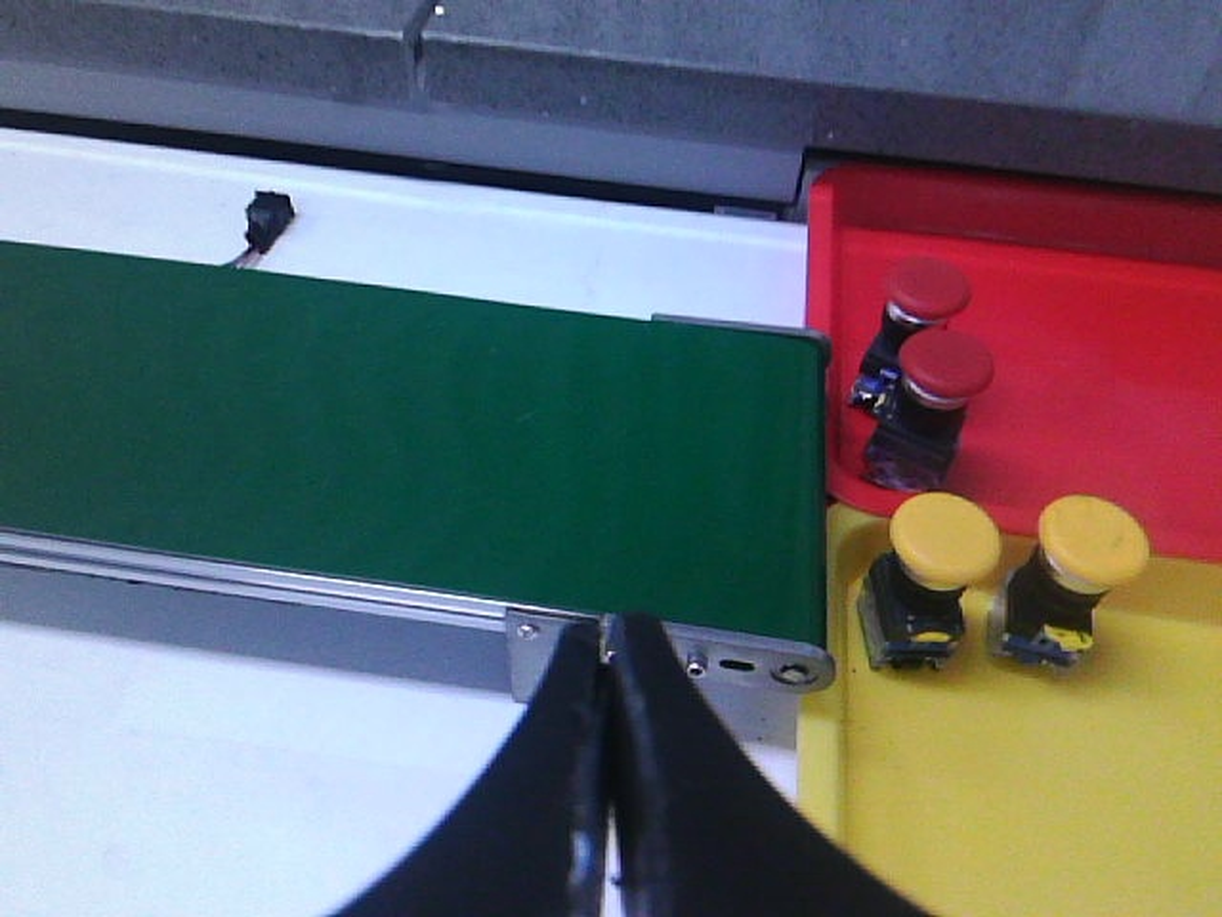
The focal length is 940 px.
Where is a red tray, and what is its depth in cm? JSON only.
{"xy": [1096, 281], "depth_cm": 54.5}
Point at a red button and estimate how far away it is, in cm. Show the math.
Location: (927, 287)
Edge pixels: (886, 290), (969, 290)
Size in pixels = 969 - 886 = 83 px
Real size ≈ 3.6 cm
Distance from the camera = focal length * real size / size in pixels = 940 * 3.6 / 83 = 40.8 cm
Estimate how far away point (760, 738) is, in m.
0.368
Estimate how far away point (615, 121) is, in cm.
53.6
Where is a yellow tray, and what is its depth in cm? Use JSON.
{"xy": [1007, 788], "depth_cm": 35.6}
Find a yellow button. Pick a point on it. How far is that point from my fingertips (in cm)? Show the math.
Where the fingertips would meet: at (629, 694), depth ≈ 11.7 cm
Yellow button: at (944, 539), depth ≈ 33.9 cm
Ahead = object depth - fingertip depth = 33.9 - 11.7 = 22.2 cm
Right of the fingertips ≈ 11.9 cm
Down from the fingertips ≈ 0.5 cm
Total distance = sqrt(ahead^2 + right^2 + down^2) = sqrt(22.2^2 + 11.9^2 + 0.5^2) = 25.2 cm
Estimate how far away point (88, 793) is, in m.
0.349
